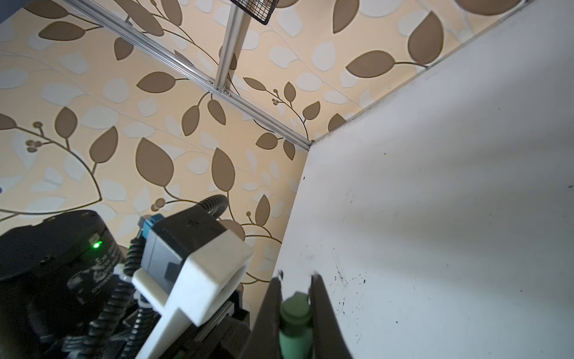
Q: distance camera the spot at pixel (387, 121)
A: 491 millimeters.
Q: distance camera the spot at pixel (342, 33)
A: 471 millimeters.
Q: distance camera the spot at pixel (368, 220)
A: 410 millimeters.
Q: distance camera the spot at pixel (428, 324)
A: 255 millimeters.
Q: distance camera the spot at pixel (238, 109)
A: 814 millimeters.
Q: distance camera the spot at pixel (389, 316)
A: 298 millimeters.
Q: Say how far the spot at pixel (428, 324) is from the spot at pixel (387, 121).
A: 387 millimeters.
